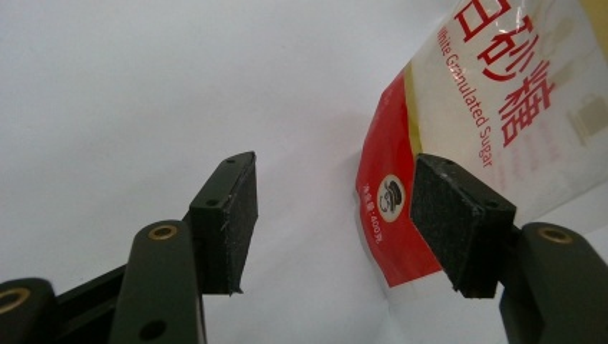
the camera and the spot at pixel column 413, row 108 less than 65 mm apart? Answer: No.
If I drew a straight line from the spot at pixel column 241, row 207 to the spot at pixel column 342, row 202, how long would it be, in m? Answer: 0.108
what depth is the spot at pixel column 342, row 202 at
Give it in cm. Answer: 18.7
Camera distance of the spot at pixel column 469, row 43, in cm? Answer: 12.8
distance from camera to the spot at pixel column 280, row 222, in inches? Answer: 6.7
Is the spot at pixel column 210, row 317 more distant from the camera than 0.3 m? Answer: No.
